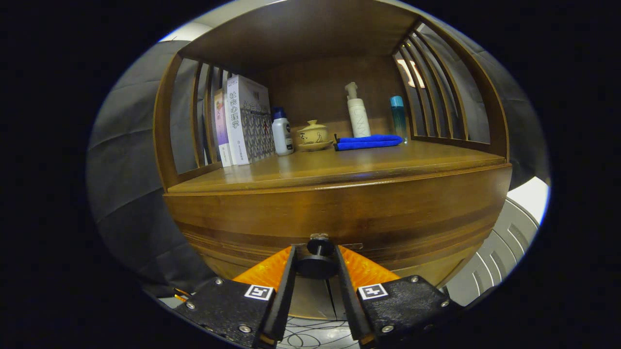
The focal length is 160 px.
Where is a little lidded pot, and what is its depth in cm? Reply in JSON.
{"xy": [314, 134], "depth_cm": 35.5}
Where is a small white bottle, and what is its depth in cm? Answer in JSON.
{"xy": [282, 132], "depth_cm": 35.8}
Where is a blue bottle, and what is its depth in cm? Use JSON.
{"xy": [399, 114], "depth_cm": 33.5}
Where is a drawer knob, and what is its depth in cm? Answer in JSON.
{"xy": [316, 261], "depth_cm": 11.3}
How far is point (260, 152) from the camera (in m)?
0.373
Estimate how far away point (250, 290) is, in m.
0.061
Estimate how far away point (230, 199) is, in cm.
15.7
